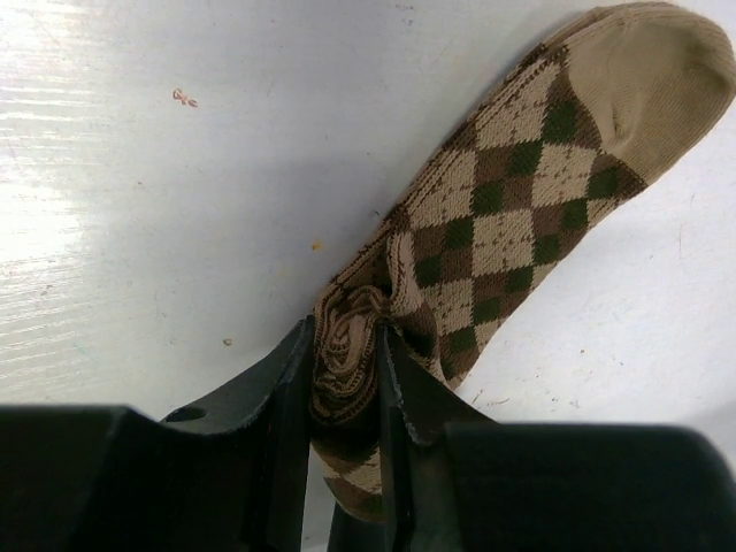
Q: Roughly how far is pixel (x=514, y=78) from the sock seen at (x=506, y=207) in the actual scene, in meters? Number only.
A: 0.041
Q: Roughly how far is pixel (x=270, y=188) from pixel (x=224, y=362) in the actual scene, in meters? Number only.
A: 0.063
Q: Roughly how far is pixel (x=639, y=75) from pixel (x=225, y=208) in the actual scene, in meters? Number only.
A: 0.139
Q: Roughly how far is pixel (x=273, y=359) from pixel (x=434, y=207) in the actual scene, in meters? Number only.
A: 0.072
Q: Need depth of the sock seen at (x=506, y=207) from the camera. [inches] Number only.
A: 6.1
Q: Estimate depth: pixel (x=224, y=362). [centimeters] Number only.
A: 15.2
